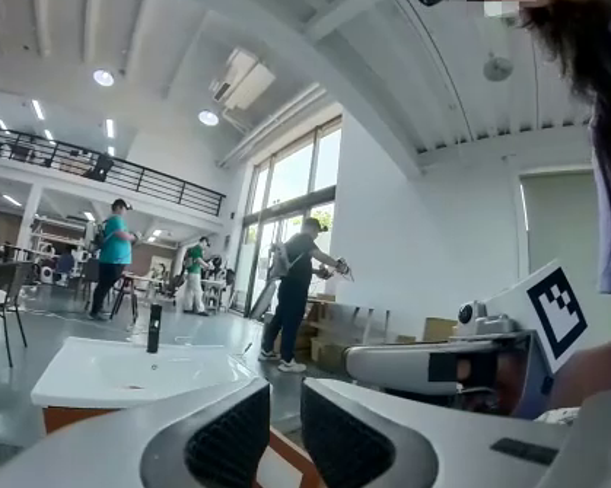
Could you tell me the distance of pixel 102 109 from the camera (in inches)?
169.79

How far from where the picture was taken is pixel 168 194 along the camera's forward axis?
553.1cm

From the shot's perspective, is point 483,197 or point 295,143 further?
point 295,143

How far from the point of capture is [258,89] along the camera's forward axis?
14.728ft

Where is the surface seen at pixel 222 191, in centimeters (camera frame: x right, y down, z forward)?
(-256.3, -168.6, 661.0)

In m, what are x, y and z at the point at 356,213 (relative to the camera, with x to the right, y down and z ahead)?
(0.717, -0.435, 3.107)

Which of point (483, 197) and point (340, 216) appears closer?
point (483, 197)

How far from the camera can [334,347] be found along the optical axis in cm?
234.3

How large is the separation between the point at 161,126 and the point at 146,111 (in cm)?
62.5

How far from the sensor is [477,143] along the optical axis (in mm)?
2096

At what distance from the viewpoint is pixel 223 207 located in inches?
255.78

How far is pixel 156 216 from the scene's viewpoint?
5.253 m

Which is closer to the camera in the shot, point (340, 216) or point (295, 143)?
point (340, 216)

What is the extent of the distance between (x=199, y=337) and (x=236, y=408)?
3032 mm

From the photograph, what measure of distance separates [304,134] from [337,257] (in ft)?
10.964

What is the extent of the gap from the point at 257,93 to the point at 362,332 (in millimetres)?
5317

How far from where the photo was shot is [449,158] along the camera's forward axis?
7.457 ft
